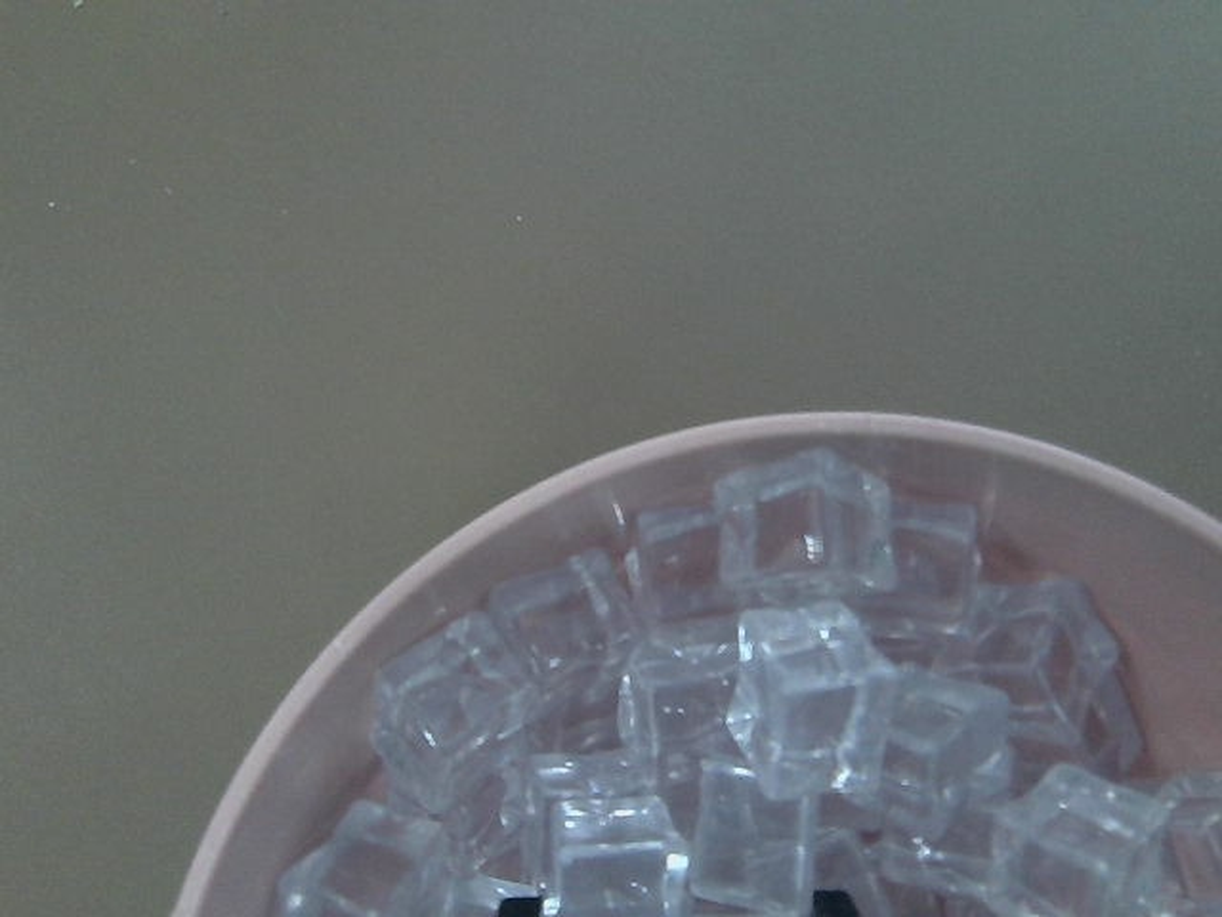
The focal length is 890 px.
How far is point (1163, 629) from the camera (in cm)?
14.9
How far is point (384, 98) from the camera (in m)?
0.253
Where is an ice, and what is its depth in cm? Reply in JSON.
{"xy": [808, 715], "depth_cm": 15.5}
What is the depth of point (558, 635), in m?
0.159
